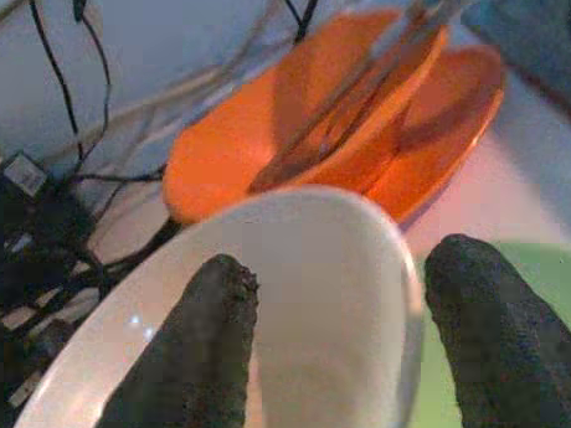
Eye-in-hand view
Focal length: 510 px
Pixel (17,297) has a depth from the camera of 46.4 cm.
Pixel (4,233) is at a depth of 46.6 cm.
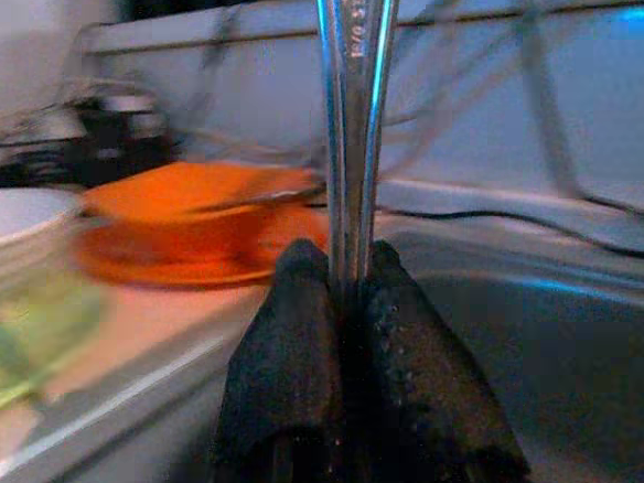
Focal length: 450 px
Pixel (118,349) has a depth from the camera of 25.6 cm.
Pixel (421,308) is at a depth of 7.0 cm.
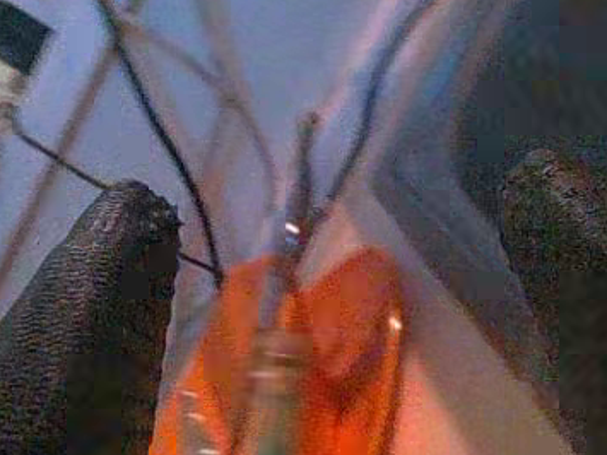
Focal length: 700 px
Pixel (31,194) has a depth from the camera of 48.2 cm.
Pixel (322,319) is at a depth of 39.8 cm.
